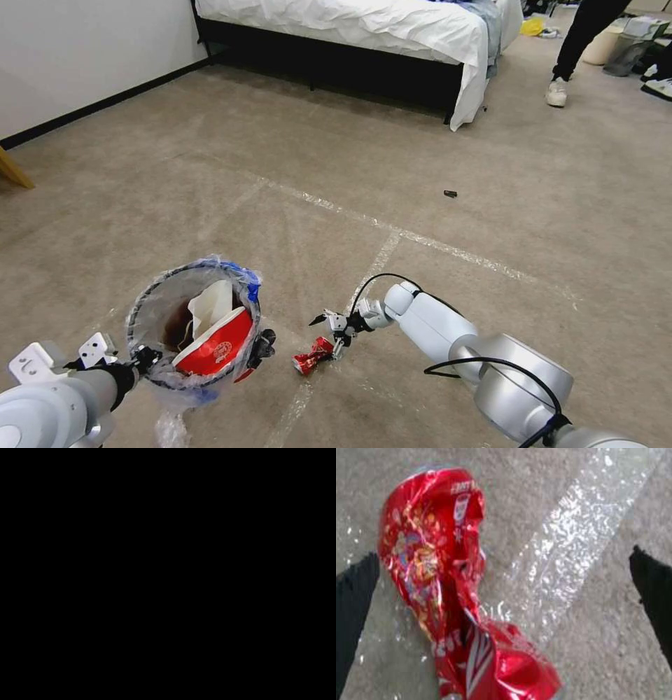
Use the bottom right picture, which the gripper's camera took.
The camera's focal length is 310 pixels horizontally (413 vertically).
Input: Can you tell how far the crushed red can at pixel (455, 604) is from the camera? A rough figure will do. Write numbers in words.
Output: sixteen centimetres
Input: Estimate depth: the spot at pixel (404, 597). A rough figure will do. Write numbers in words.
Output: sixteen centimetres
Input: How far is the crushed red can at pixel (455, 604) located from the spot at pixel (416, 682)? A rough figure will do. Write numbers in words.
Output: five centimetres
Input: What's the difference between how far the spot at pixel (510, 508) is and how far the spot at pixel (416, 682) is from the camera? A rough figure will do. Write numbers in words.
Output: five centimetres
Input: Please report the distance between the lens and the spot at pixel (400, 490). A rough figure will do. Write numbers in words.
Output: fifteen centimetres
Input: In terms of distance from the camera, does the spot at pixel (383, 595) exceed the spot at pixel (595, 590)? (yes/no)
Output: no
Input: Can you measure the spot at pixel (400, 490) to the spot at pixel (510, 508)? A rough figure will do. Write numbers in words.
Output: nine centimetres
